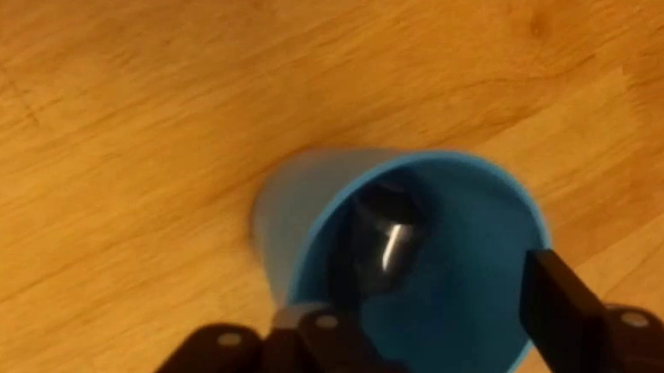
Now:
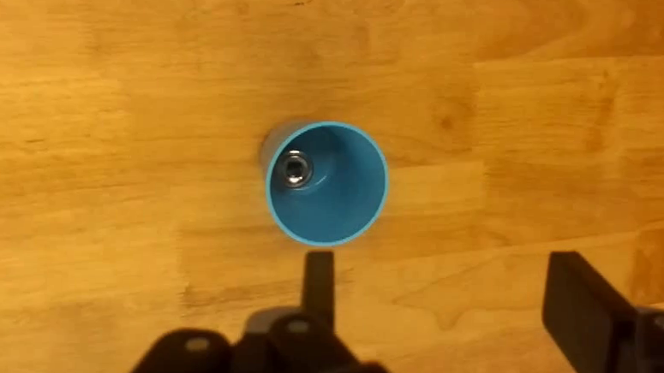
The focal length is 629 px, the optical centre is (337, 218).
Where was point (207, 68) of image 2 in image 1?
[55, 114]
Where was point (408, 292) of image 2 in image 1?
hidden
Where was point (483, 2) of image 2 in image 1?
out of view
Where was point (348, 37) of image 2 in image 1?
out of view
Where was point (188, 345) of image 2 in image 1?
on the gripper
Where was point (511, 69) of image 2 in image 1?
out of view
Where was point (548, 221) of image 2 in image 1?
out of view
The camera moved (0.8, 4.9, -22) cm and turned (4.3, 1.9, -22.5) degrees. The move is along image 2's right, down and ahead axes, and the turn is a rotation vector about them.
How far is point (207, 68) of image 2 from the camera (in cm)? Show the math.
Same point in image 1: (55, 114)
Lens distortion: small
With the camera's turn undone = (55, 114) rotated by (-4.3, -1.9, 22.5) degrees = (87, 56)
Disparity in x = 87 - 207 = -120 px
Pixels from centre = 87 - 337 = -250 px
Depth = (focal length · move right - pixels from centre · move ahead) / disparity = (629 · 0.8 - (-250) · (-22)) / (-120) = (503.2 - 5500) / (-120) = -4996.8 / (-120) = 41.6 cm
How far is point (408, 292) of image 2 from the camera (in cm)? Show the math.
Same point in image 1: hidden, so can't triangulate
Depth ≈ 50.9 cm
